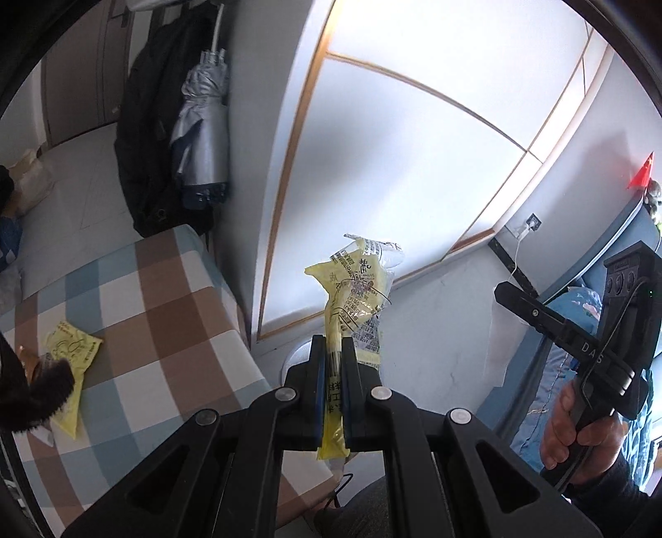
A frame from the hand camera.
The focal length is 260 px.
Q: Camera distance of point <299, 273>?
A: 43.3 centimeters
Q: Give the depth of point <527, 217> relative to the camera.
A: 117.3 centimeters
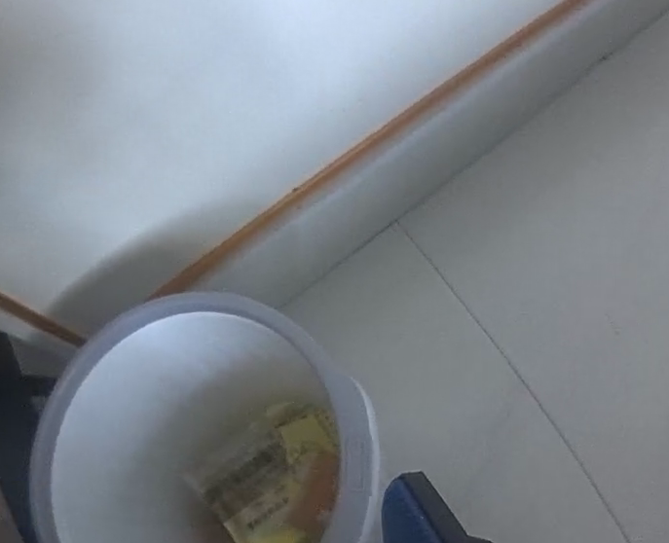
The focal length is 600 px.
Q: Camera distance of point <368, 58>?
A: 40.7 centimeters
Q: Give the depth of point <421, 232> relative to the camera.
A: 56.8 centimeters
